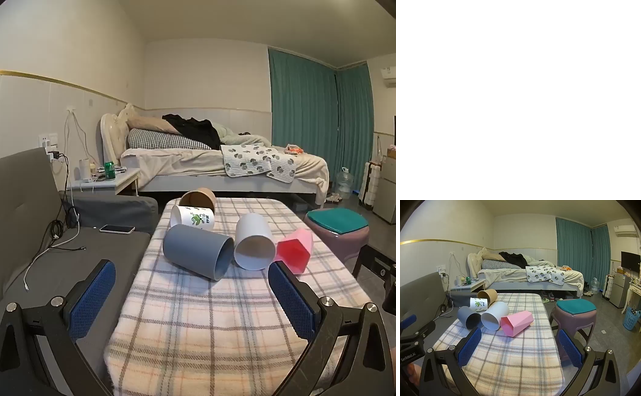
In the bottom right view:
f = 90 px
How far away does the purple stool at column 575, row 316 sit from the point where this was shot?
45 cm

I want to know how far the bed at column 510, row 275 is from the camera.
150 cm

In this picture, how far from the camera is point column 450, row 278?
103 cm

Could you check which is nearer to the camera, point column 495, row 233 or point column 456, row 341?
point column 456, row 341

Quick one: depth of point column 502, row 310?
32 cm

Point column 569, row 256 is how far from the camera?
261 cm

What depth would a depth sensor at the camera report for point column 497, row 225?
234 cm

